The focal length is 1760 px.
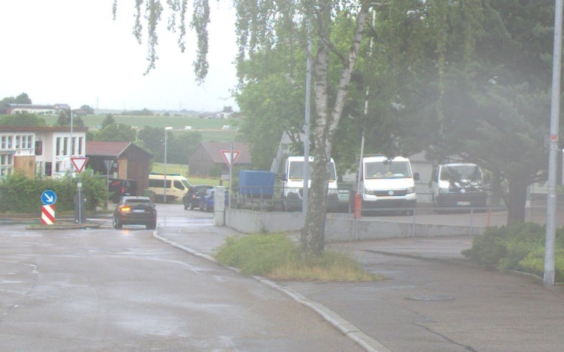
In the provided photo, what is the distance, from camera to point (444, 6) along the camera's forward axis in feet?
98.4

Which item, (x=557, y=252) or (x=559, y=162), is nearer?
(x=557, y=252)

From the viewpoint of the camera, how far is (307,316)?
23.2 meters

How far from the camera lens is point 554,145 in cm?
3217

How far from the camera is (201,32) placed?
112 ft

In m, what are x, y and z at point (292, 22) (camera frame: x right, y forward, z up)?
(0.20, 36.24, 3.13)

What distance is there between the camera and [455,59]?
34.6m

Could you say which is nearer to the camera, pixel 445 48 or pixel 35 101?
pixel 445 48

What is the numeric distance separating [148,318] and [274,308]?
3.05 meters

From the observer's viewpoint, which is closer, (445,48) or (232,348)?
(232,348)

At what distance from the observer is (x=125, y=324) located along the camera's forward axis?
21.3m

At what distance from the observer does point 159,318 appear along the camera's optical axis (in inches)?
876

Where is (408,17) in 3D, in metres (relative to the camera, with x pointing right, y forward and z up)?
(2.16, 30.21, 2.69)

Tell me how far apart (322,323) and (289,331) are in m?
0.95

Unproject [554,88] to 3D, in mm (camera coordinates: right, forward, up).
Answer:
(5115, 33083, 1636)

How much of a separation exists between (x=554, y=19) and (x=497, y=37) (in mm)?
1143

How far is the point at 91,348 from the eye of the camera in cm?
1811

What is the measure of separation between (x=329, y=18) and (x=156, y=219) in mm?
48693

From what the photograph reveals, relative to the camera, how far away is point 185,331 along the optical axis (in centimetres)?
2075

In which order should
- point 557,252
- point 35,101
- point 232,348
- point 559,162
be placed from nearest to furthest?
point 232,348
point 557,252
point 559,162
point 35,101

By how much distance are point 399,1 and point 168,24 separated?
14.5 ft

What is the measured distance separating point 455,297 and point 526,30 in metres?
8.50

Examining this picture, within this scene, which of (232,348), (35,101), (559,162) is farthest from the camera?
(35,101)
